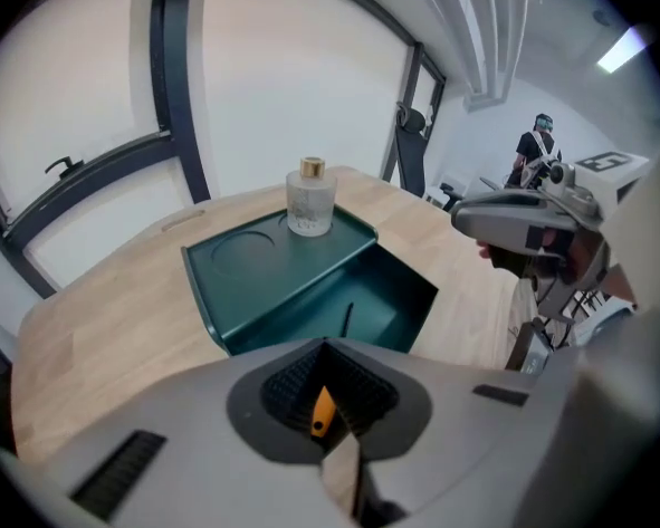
Operator: What distance is there between the open drawer near <405, 287> and point <169, 208>?
(A) 126 cm
(B) 85 cm
Robot: (B)
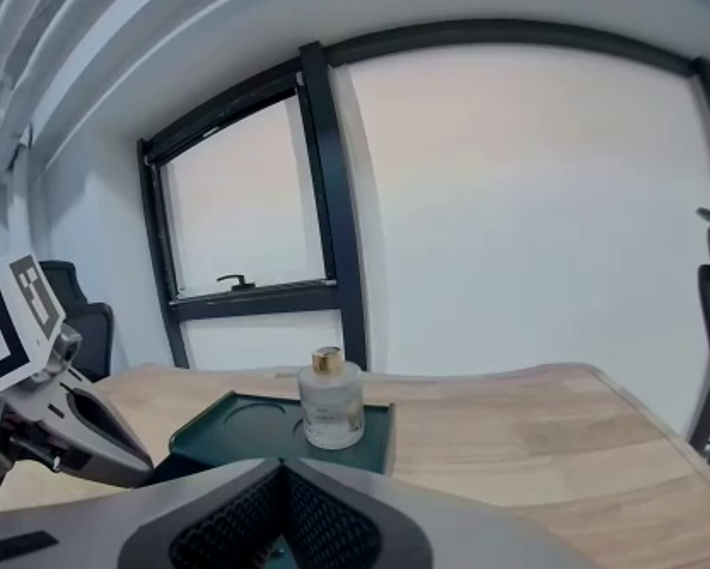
Operator: What distance is there between point <128, 407> and point <238, 144>?
(A) 67 cm
(B) 98 cm
Robot: (B)
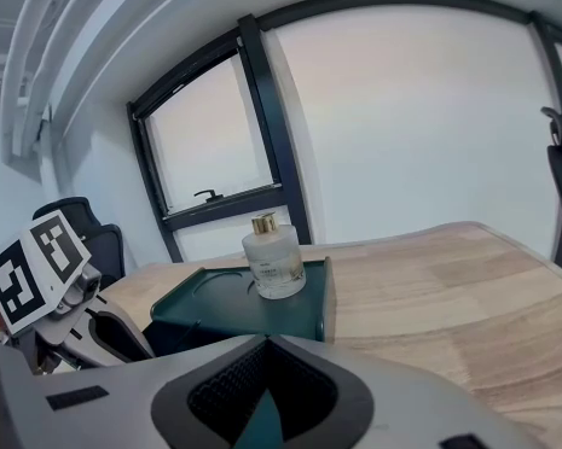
Operator: What distance is there between point <202, 365> and point <266, 347>?
(A) 8 cm
(B) 4 cm
Robot: (B)
